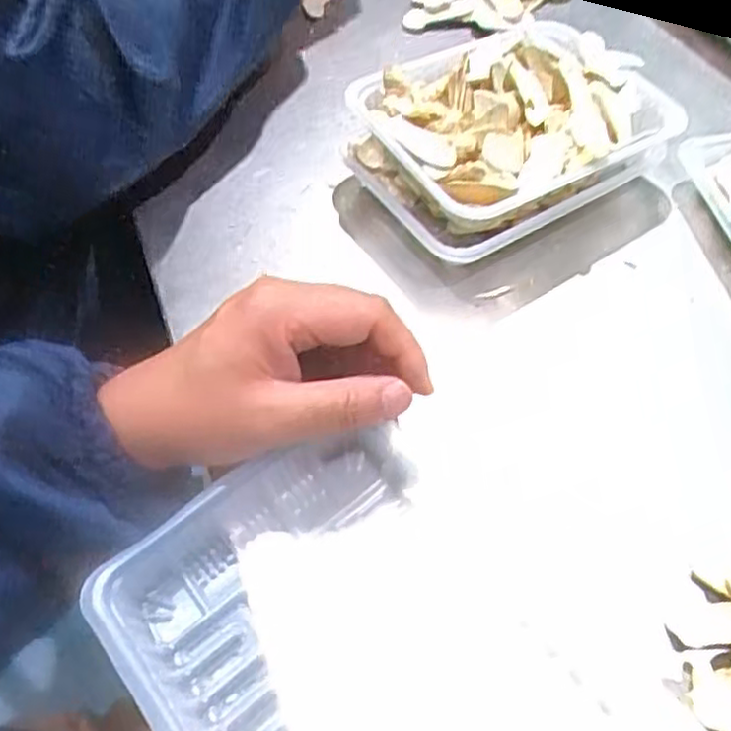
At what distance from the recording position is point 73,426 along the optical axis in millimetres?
300

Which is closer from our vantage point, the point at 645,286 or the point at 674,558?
the point at 674,558

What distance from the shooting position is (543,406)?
1.169 feet

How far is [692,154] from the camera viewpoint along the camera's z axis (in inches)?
16.84

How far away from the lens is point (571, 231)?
41.9 centimetres

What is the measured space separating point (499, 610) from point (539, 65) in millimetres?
311

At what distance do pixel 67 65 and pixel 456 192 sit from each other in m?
0.208

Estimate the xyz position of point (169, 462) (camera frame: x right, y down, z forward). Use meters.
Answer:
(-0.084, 0.041, 0.307)

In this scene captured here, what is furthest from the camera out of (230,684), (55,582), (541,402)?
(541,402)

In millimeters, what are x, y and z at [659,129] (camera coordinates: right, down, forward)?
(170, -136, 414)

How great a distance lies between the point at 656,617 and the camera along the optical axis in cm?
28.6

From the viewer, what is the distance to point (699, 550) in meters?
0.301

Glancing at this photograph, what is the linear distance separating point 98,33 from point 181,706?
30.0cm

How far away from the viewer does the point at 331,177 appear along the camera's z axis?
45.0 centimetres

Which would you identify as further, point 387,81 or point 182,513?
point 387,81

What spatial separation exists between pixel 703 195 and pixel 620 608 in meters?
0.254

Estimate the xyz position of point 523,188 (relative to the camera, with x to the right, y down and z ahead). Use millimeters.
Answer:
(82, -92, 374)

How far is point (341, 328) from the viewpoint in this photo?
300 millimetres

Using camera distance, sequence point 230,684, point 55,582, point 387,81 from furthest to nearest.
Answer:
1. point 387,81
2. point 55,582
3. point 230,684

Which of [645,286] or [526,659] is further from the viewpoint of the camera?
[645,286]

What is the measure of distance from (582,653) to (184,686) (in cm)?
15.5

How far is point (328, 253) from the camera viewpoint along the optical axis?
1.413 ft

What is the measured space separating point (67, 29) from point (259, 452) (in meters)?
0.224
